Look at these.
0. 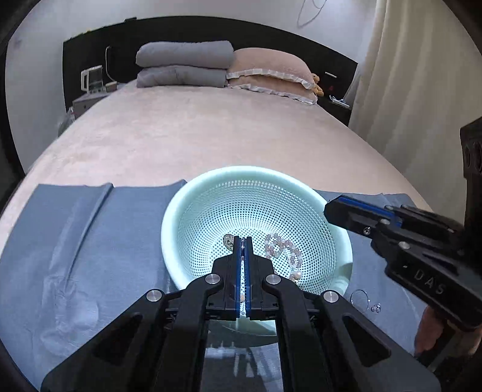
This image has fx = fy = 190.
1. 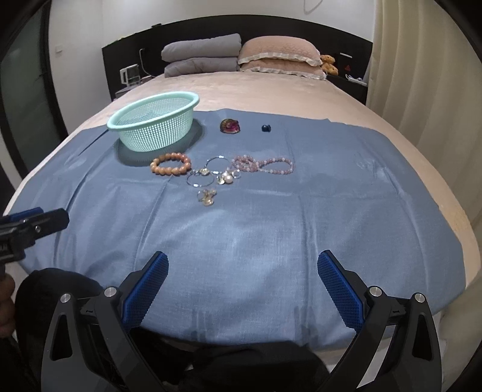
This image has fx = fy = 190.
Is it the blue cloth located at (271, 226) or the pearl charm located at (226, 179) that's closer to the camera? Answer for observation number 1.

blue cloth

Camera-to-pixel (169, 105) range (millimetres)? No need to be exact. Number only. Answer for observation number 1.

403

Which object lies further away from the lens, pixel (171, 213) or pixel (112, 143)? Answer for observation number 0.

pixel (112, 143)

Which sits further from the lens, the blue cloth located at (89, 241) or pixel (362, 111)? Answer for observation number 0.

pixel (362, 111)

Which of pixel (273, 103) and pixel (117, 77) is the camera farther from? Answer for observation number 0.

pixel (117, 77)

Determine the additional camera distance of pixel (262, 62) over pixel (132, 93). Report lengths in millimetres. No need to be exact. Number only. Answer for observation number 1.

276

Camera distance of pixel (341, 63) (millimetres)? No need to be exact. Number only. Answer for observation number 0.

1327

